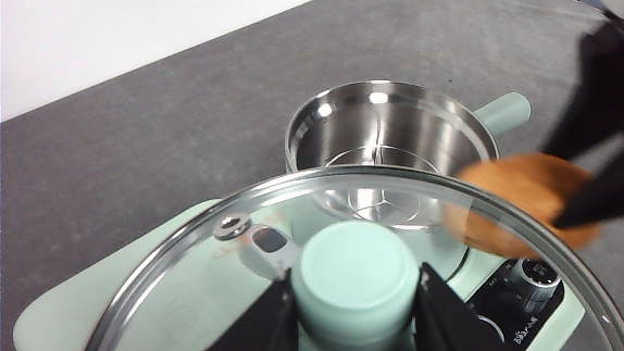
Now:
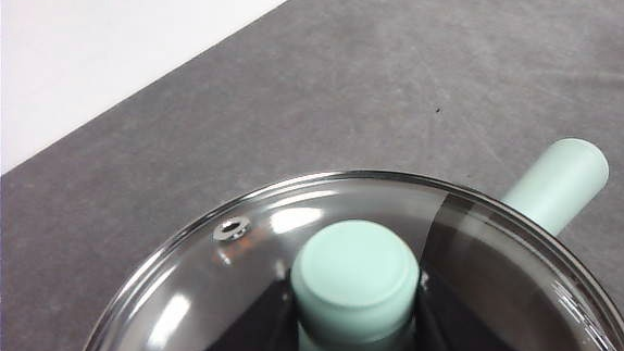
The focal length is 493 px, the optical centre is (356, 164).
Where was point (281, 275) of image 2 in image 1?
moved
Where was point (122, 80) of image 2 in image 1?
[235, 17]
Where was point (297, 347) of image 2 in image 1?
on the gripper
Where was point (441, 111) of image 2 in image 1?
[452, 82]
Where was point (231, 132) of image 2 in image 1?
[306, 66]
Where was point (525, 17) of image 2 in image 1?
[529, 31]
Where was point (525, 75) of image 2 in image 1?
[516, 70]
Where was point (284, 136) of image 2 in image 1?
[342, 76]
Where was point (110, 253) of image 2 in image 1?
[226, 122]
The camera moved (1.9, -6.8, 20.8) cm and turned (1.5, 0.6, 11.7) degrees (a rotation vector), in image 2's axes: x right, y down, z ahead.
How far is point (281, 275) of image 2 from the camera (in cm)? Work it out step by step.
In image 1: it moved, so can't triangulate
Depth ≈ 16.6 cm
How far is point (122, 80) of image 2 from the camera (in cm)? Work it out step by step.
In image 1: (235, 17)
Lens distortion: small
With the camera's turn undone = (235, 17) rotated by (-1.5, -0.6, -11.7) degrees = (204, 58)
Disparity in x = 204 − 122 = 82 px
Pixels from centre = 204 − 356 = -152 px
Depth = (focal length × move right − pixels from centre × move ahead) ÷ disparity = (493 × 1.9 − (-152) × 20.8) ÷ 82 = (936.7 − (-3161.6)) ÷ 82 = 4098.3 ÷ 82 = 50.0 cm
